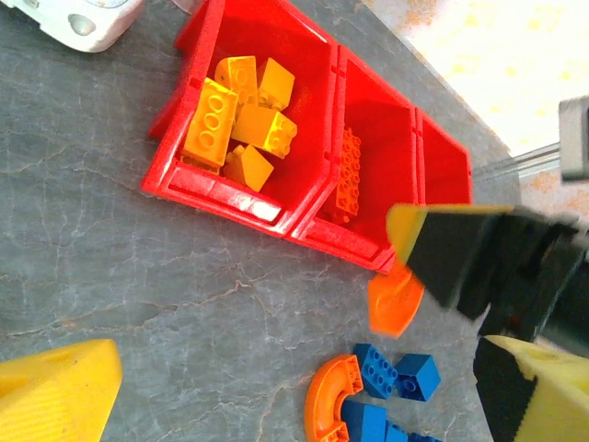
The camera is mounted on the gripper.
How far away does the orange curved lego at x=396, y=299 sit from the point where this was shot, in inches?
9.2 in
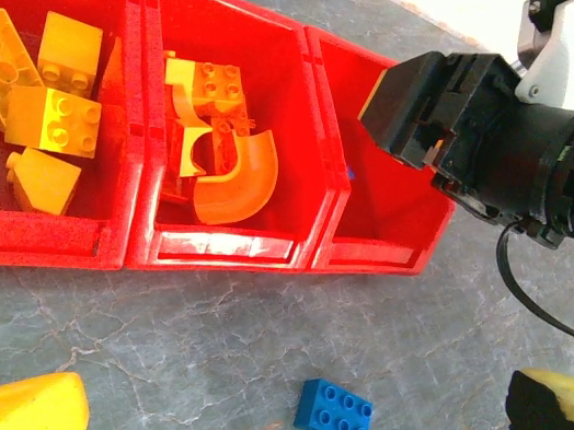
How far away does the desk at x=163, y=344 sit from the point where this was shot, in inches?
10.2 in
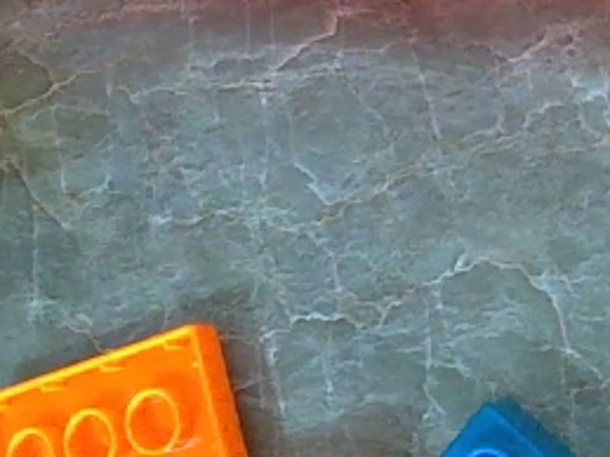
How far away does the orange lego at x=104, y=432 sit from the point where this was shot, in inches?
8.0 in
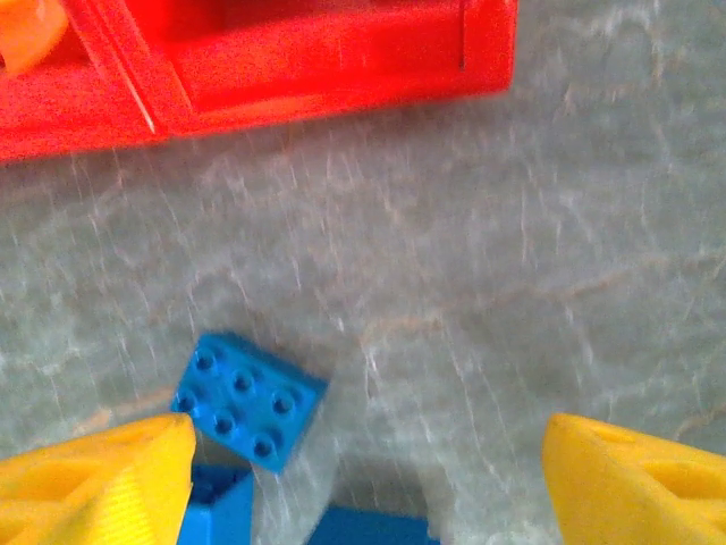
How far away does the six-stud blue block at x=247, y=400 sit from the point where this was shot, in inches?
6.1 in
